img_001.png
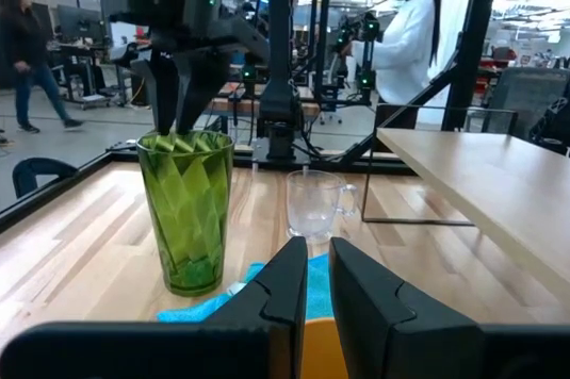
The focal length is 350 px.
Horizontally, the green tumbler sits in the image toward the left.
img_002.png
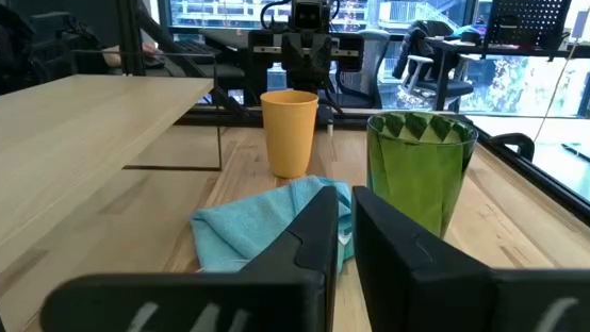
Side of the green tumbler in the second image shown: right.
